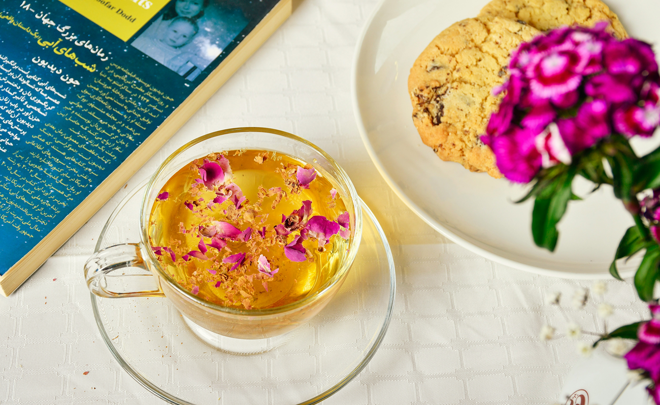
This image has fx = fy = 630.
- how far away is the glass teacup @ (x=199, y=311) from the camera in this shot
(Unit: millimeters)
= 253
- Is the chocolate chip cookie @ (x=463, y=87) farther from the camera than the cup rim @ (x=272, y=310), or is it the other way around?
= chocolate chip cookie
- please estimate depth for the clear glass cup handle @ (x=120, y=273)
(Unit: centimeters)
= 29.3
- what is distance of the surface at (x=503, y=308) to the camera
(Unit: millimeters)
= 311
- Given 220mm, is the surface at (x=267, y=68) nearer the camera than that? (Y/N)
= N
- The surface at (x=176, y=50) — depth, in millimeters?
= 348
